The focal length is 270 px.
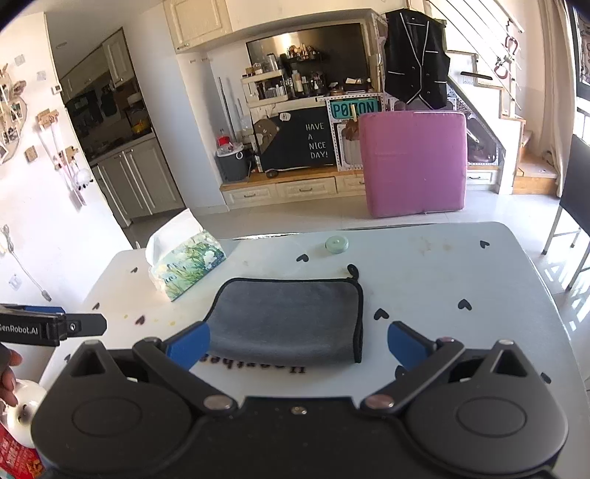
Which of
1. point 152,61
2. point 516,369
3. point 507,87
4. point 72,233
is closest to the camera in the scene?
point 516,369

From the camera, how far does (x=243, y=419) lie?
5.0 cm

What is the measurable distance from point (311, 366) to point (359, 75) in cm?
220.8

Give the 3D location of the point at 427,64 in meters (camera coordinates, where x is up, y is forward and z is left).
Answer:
(1.219, 1.300, -0.810)

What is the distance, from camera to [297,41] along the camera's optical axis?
1693 mm

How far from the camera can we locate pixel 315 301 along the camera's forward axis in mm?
486

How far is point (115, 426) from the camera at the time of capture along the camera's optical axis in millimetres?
40

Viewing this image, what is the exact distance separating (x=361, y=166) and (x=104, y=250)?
70.12 inches

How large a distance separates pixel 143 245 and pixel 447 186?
2.590 meters

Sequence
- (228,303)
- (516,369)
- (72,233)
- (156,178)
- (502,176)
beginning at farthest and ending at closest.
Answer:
(156,178) > (502,176) > (72,233) > (228,303) > (516,369)

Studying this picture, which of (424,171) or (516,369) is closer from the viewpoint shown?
(516,369)

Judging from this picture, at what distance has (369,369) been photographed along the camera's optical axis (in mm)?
378

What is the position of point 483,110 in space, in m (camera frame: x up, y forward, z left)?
(1.057, 1.460, -1.331)

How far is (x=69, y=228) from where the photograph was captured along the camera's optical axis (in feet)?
2.945

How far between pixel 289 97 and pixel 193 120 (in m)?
0.758

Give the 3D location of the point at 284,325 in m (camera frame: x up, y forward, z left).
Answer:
(-0.120, 0.457, 0.028)

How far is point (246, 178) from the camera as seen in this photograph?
2.241m

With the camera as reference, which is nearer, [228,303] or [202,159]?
[228,303]

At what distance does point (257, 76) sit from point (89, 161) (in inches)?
82.74

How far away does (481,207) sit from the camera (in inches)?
69.73

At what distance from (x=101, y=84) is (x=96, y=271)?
2.348 metres

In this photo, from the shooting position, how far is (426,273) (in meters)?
0.494

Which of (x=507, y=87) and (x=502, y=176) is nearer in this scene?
(x=507, y=87)
